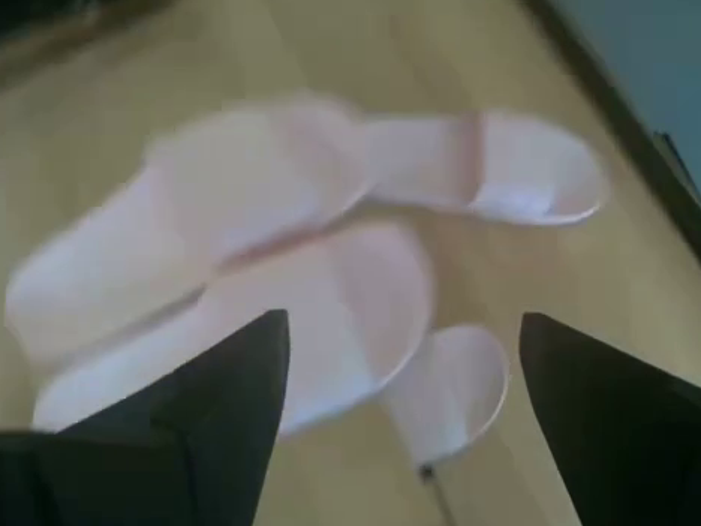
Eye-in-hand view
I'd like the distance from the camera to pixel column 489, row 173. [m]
~0.412 m.
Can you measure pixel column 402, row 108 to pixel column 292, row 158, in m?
~0.238 m.
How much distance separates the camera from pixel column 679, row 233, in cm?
~44.7 cm.
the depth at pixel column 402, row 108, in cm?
~49.8 cm.
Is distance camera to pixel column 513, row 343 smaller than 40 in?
Yes.
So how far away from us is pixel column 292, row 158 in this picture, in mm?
~298 mm.
